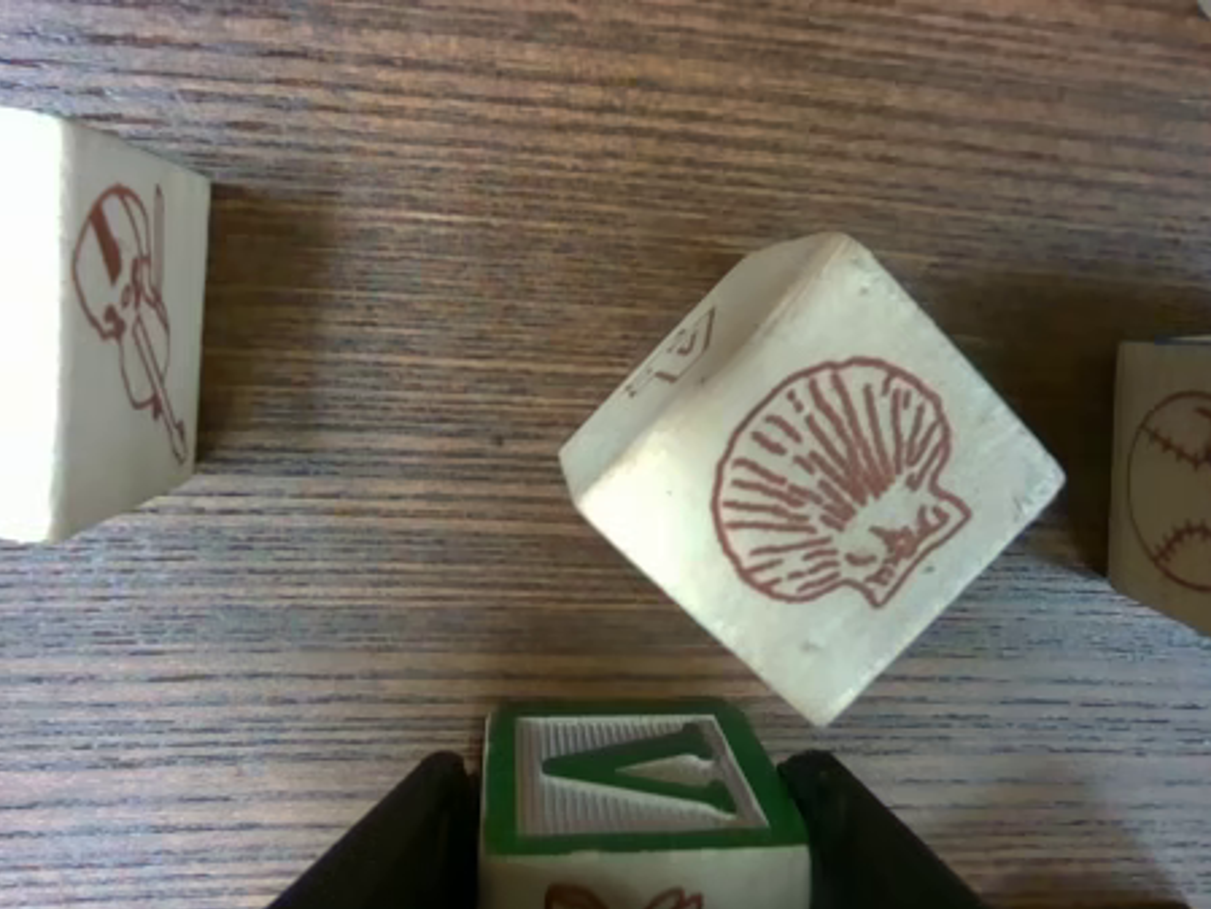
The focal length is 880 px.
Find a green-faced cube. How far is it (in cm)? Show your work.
Position in the image: (645, 853)
Edge pixels: (484, 836), (805, 836)
Apparent span = 805 - 484 = 321 px
True span ≈ 2.8 cm
Distance = focal length * true span / apparent span = 880 * 2.8 / 321 = 7.7 cm
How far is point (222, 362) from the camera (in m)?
0.09
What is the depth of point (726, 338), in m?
0.07
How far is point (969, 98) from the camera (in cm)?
9.6
